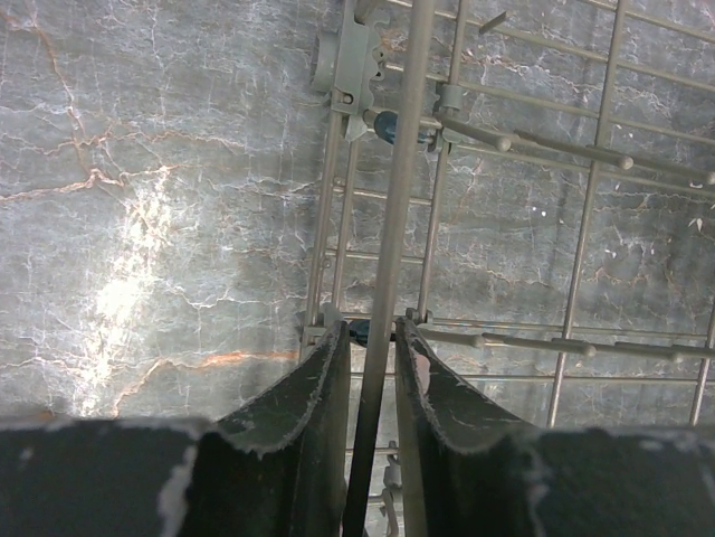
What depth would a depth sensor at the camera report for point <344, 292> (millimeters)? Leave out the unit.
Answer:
263
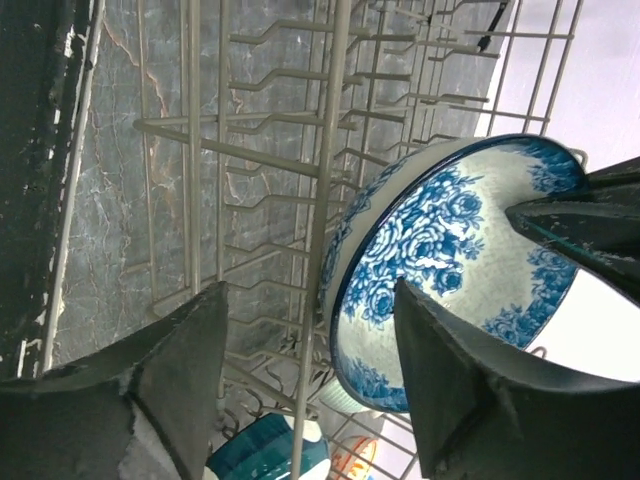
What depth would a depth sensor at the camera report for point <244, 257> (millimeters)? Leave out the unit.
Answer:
382
